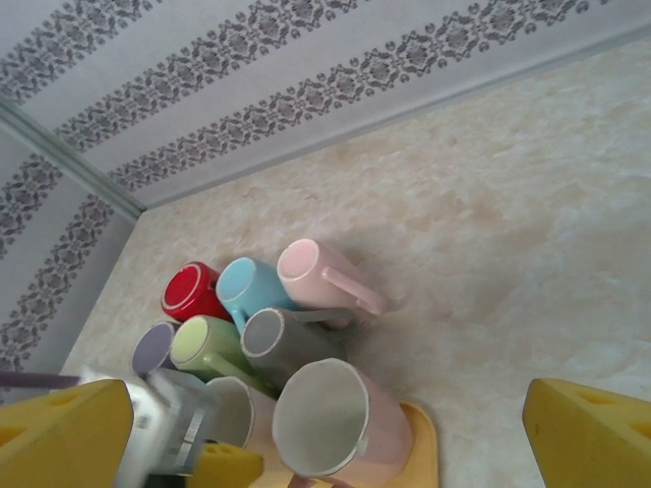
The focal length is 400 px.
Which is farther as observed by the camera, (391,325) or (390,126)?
(390,126)

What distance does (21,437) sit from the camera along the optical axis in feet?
0.215

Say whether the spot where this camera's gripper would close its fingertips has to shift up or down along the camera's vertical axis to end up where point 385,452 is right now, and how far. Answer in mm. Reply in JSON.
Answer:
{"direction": "down", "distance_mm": 118}

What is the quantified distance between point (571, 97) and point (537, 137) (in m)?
0.070

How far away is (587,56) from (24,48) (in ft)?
2.872

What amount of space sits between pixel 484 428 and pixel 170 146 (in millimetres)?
754

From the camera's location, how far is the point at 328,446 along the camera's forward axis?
1.089ft

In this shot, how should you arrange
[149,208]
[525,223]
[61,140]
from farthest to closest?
[149,208] > [61,140] > [525,223]

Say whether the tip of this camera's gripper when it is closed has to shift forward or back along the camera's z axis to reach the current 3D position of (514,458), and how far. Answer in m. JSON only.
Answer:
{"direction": "forward", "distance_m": 0.218}

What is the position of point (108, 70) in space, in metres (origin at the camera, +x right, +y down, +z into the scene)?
(-0.379, -0.310, 0.690)

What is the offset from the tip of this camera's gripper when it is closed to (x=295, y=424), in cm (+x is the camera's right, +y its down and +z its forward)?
(-2.5, 10.5, 22.5)

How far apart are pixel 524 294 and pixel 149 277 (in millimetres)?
654

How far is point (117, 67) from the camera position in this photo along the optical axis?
26.84 inches

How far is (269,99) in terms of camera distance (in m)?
0.688

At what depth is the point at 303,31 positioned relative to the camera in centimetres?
58.3

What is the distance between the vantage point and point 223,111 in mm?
724

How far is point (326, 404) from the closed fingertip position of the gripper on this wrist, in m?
0.268

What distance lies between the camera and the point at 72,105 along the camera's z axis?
762 millimetres

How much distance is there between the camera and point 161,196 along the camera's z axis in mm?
953

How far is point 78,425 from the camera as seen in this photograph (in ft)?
0.246

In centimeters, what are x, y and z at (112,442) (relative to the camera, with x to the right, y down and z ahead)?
(-4.6, 4.2, 8.6)

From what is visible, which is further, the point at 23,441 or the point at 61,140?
the point at 61,140

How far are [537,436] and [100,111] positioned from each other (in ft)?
2.914

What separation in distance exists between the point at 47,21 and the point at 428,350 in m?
0.754

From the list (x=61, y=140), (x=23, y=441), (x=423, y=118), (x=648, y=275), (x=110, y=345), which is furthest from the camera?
(x=61, y=140)

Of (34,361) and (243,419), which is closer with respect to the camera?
(243,419)

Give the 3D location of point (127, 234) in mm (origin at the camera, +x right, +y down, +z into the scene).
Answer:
(-486, -34, 978)
